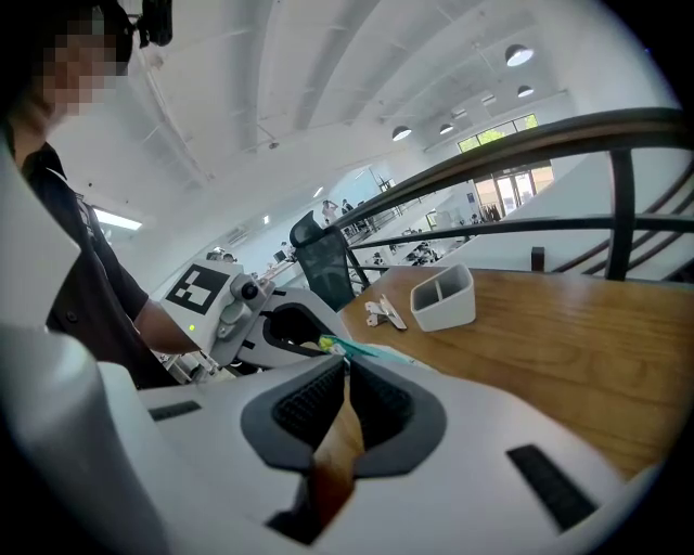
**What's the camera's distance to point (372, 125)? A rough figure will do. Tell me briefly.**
4.0 m, roughly.

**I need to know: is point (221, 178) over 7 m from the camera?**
No.

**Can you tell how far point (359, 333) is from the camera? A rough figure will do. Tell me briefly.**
Its depth is about 0.4 m.

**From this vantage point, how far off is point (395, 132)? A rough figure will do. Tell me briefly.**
About 3.1 m from the camera.

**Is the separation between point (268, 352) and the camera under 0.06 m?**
No.

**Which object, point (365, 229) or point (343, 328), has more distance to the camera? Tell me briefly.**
Probably point (365, 229).

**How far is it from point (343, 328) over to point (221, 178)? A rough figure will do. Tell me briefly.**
roughly 4.6 m

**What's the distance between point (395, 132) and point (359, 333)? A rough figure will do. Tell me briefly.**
About 4.6 m, straight-line.

